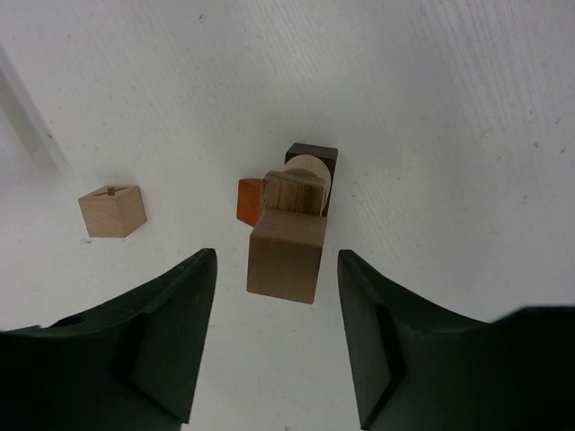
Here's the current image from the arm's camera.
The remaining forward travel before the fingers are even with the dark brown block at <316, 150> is 9.7cm.
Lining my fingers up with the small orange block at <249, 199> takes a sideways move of 2.1cm to the left.
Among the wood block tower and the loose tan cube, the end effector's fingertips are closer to the wood block tower.
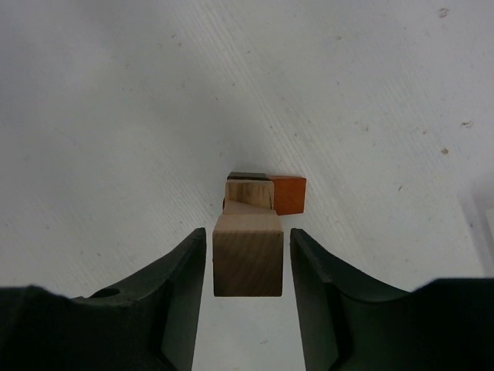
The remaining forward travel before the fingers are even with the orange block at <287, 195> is 6.9cm.
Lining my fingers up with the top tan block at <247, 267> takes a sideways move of 0.1cm to the left.
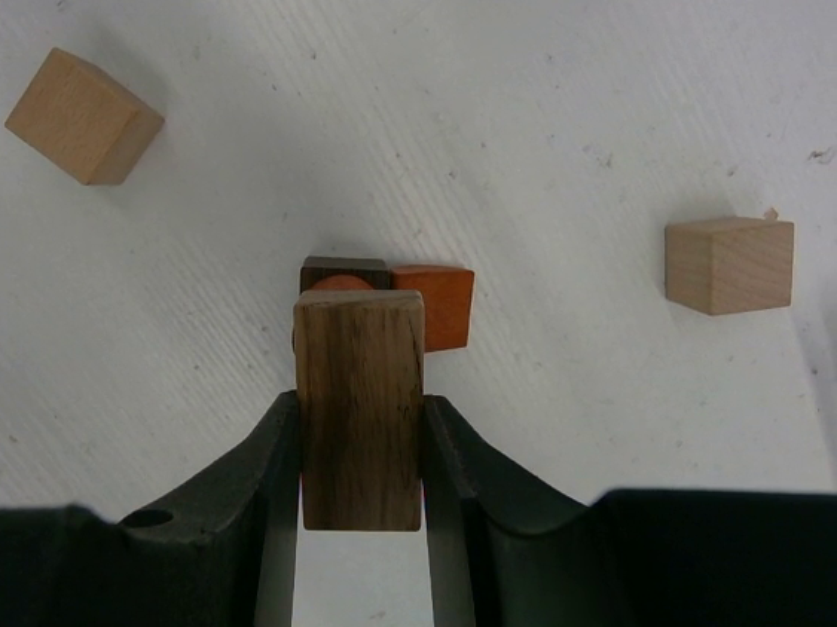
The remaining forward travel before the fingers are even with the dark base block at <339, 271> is 5.4cm.
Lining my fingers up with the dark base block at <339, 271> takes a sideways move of 1.0cm to the left.
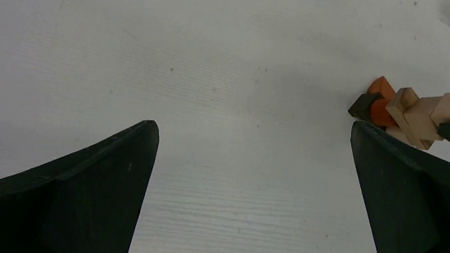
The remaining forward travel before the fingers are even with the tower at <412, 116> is 10.1cm.
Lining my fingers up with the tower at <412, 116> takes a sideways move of 14.5cm to the right.
